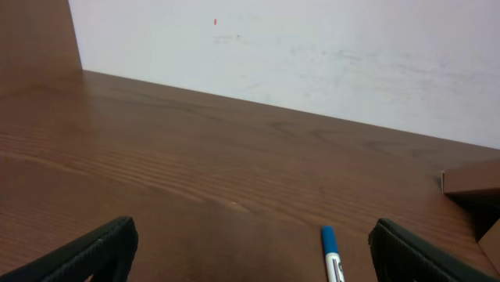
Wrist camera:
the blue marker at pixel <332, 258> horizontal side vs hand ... right
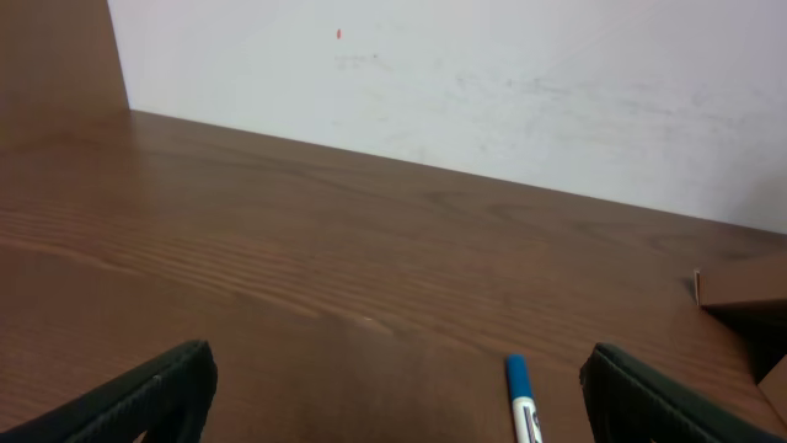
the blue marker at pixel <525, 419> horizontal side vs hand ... right
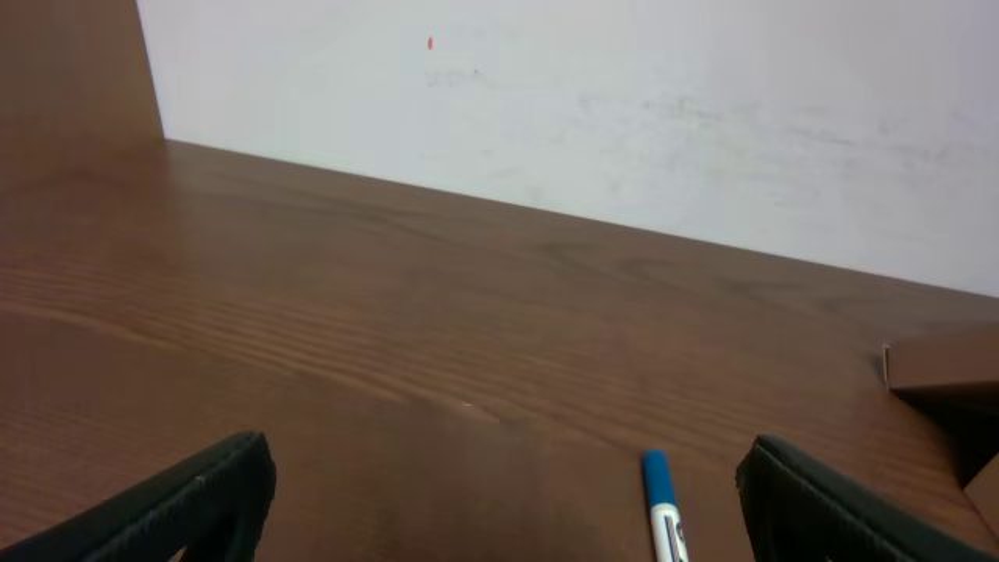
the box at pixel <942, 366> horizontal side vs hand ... right
